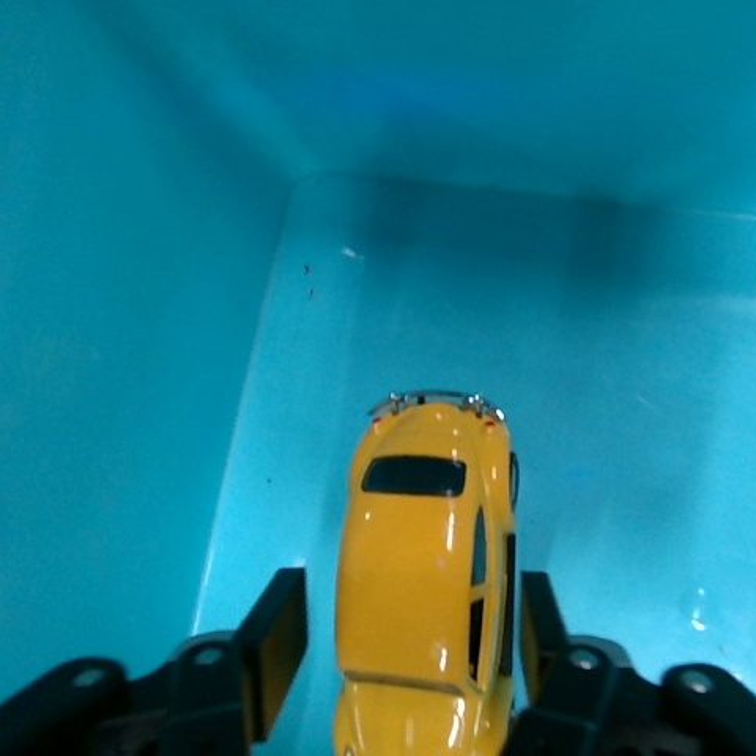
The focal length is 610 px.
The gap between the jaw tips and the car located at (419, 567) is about 30 millimetres.
